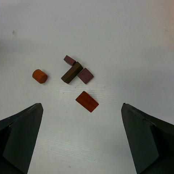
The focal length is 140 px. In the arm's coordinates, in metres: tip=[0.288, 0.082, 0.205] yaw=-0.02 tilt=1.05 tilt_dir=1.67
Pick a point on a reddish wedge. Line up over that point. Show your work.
Reddish wedge: pixel (86, 102)
Spot straight below the gripper: (100, 109)
Gap right in the picture: about -0.028 m
Gap up in the picture: about 0.017 m
Picture right, in the arm's axes = (cos(yaw), sin(yaw)) = (cos(-0.02), sin(-0.02)) = (1.000, -0.020)
Picture up, in the arm's axes = (-sin(yaw), cos(yaw)) = (0.020, 1.000)
Move = gap right * picture right + gap up * picture up = -0.028 * (1.000, -0.020) + 0.017 * (0.020, 1.000) = (-0.028, 0.018) m
Goal = tip + move = (0.288, 0.082) + (-0.028, 0.018) = (0.260, 0.100) m
Distance to move = sqrt((-0.028)^2 + 0.018^2) = 0.033 m
Lined up to begin with (within 0.02 m)? 0.033 >= 0.02, so no
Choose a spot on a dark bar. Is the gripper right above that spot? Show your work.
Dark bar: pixel (71, 72)
Spot straight below the gripper: (100, 109)
Gap right in the picture: about -0.064 m
Gap up in the picture: about 0.089 m
Picture right, in the arm's axes = (cos(yaw), sin(yaw)) = (cos(-0.02), sin(-0.02)) = (1.000, -0.020)
Picture up, in the arm's axes = (-sin(yaw), cos(yaw)) = (0.020, 1.000)
Move = gap right * picture right + gap up * picture up = -0.064 * (1.000, -0.020) + 0.089 * (0.020, 1.000) = (-0.062, 0.090) m
Goal = tip + move = (0.288, 0.082) + (-0.062, 0.090) = (0.226, 0.172) m
Distance to move = sqrt((-0.062)^2 + 0.090^2) = 0.109 m
Lined up (within 0.02 m)? 0.109 >= 0.02, so no
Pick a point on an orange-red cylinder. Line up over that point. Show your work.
Orange-red cylinder: pixel (39, 76)
Spot straight below the gripper: (100, 109)
Gap right in the picture: about -0.151 m
Gap up in the picture: about 0.086 m
Picture right, in the arm's axes = (cos(yaw), sin(yaw)) = (cos(-0.02), sin(-0.02)) = (1.000, -0.020)
Picture up, in the arm's axes = (-sin(yaw), cos(yaw)) = (0.020, 1.000)
Move = gap right * picture right + gap up * picture up = -0.151 * (1.000, -0.020) + 0.086 * (0.020, 1.000) = (-0.149, 0.089) m
Goal = tip + move = (0.288, 0.082) + (-0.149, 0.089) = (0.139, 0.171) m
Distance to move = sqrt((-0.149)^2 + 0.089^2) = 0.174 m
Lined up to begin with (within 0.02 m)? 0.174 >= 0.02, so no
